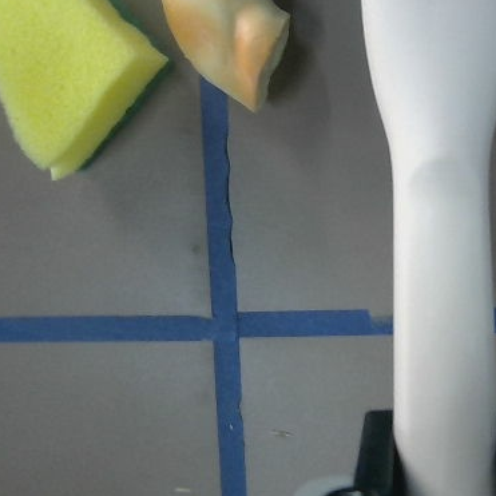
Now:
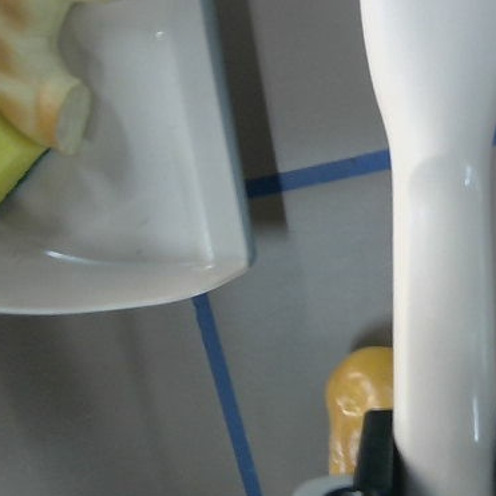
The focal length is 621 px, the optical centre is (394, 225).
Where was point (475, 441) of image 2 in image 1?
moved
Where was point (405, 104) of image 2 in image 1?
moved
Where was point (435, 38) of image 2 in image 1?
moved
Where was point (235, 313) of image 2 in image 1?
out of view
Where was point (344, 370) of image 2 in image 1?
out of view
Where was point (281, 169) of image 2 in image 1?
out of view
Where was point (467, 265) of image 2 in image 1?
moved
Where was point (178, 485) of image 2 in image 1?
out of view
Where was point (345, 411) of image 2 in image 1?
out of view
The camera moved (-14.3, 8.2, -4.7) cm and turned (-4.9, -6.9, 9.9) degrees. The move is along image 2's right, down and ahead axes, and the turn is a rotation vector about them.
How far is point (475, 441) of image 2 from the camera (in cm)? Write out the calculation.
Match in image 1: it moved, so can't triangulate
Depth by eye ≈ 13.1 cm
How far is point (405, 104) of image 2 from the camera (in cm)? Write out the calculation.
Match in image 1: it moved, so can't triangulate
Depth by eye ≈ 14.3 cm
